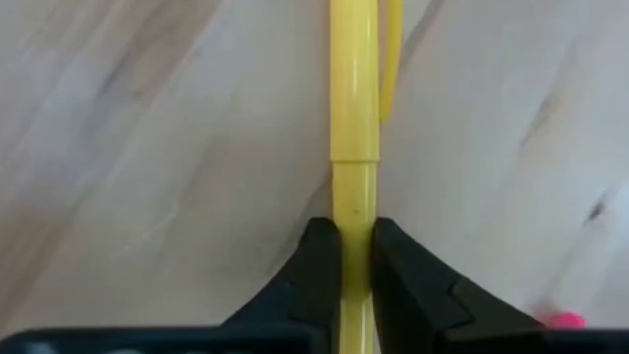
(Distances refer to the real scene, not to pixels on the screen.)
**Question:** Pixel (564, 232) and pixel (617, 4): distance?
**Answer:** The distance is about 0.070m.

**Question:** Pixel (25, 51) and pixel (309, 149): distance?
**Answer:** The distance is about 0.064m.

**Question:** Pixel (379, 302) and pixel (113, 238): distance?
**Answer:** The distance is about 0.059m.

